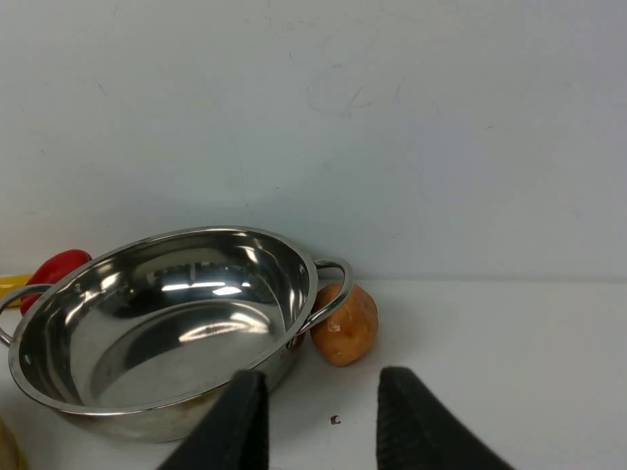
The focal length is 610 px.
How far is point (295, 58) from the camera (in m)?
0.55
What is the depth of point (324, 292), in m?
0.55
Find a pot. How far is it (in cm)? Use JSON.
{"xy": [177, 312], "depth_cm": 65.3}
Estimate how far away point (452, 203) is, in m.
0.60
